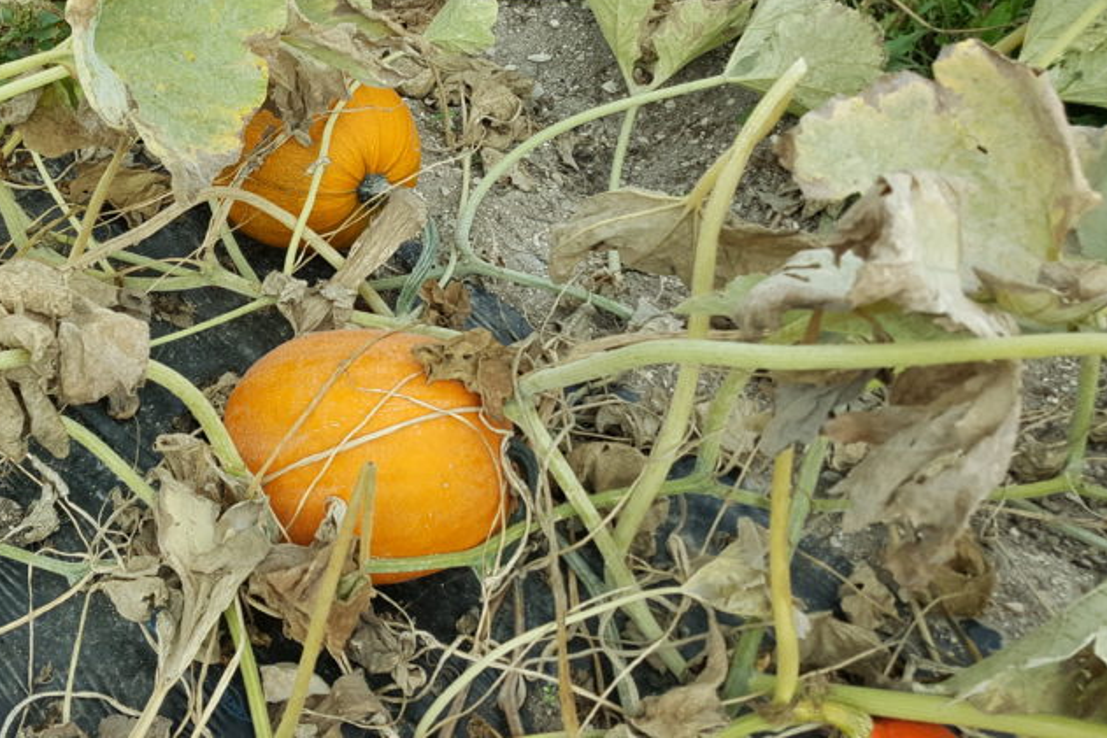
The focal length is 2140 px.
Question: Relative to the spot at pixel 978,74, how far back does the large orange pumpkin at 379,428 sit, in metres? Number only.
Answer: 0.38

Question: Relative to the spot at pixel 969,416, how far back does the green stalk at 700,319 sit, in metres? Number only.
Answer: 0.24

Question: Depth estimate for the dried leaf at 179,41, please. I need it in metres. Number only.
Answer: 1.77

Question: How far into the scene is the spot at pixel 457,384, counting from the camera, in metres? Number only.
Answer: 1.88

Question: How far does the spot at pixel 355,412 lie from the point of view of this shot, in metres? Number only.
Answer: 1.85

